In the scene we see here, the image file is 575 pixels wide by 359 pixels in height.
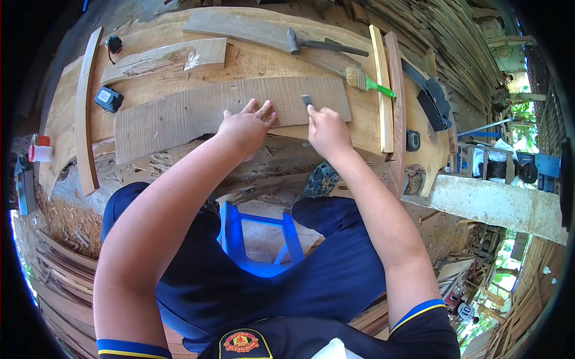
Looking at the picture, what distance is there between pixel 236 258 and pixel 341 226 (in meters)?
0.329

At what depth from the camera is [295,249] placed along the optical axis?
68.7cm

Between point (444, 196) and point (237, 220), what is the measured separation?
3.019 ft

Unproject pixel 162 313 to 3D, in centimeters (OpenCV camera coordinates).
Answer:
(-22.1, 21.9, 19.8)

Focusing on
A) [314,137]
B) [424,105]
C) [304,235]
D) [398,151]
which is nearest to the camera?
[314,137]

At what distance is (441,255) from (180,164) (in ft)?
9.786

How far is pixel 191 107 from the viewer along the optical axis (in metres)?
0.332

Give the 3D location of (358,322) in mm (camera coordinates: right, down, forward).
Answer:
(485, 993, 990)

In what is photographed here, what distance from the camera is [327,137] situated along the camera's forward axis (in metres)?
0.333

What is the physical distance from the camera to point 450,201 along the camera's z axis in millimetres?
581

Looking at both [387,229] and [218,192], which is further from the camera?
[218,192]

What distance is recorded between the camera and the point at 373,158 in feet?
2.716

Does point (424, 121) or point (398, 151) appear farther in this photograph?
point (424, 121)

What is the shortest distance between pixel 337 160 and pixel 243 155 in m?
0.174

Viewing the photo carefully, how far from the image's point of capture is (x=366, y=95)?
1.605ft

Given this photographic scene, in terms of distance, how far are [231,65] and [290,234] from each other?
0.670 meters

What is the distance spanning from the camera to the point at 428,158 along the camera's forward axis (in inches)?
24.07

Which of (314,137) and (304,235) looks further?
(304,235)

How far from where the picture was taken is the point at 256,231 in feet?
3.041

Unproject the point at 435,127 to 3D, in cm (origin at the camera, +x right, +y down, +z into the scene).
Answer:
(64.4, -25.8, 60.1)

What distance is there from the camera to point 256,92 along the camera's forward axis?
376 mm

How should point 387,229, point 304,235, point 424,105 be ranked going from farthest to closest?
point 304,235 → point 424,105 → point 387,229

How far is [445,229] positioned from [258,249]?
2426 millimetres
